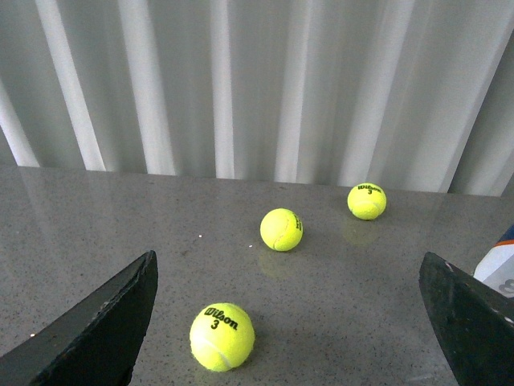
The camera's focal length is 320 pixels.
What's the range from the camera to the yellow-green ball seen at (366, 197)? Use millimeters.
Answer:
574
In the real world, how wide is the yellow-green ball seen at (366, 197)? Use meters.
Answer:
0.066
